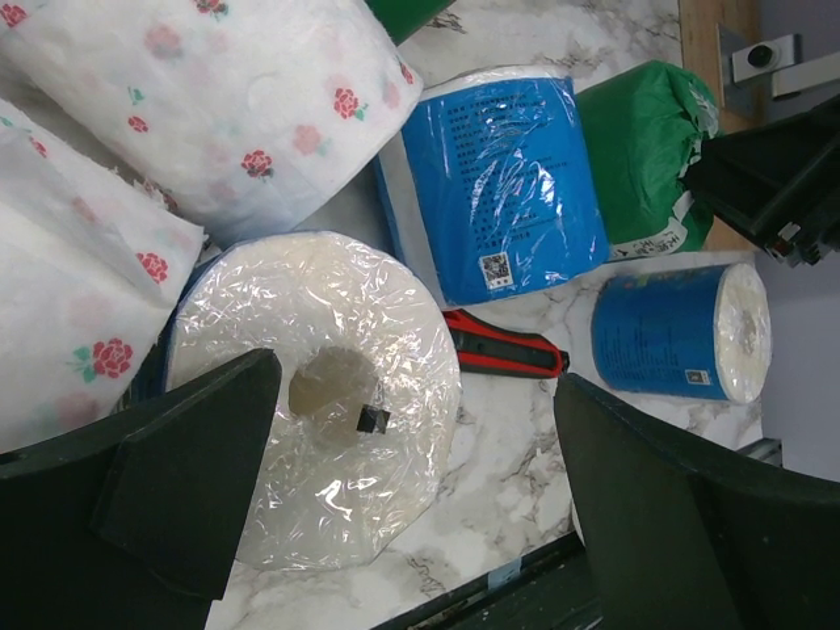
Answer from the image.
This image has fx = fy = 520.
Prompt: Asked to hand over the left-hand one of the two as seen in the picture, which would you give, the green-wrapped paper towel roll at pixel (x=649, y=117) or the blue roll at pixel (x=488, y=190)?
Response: the blue roll

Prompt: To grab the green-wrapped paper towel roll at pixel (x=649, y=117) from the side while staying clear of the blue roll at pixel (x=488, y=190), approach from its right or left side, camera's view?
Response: right

